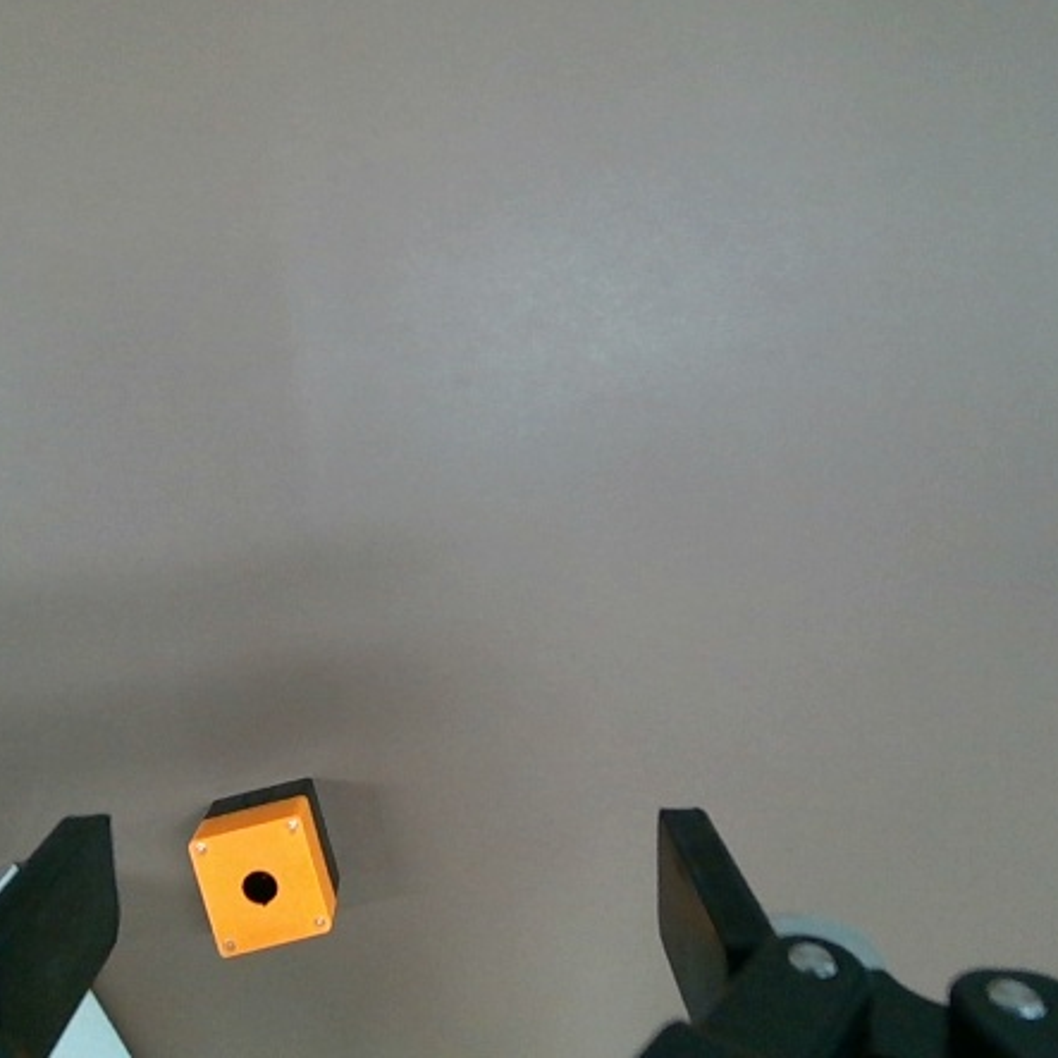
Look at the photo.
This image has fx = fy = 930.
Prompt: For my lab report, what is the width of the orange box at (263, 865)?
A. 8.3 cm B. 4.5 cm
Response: A.

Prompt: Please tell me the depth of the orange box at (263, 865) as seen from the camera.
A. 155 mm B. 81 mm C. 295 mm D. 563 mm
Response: D.

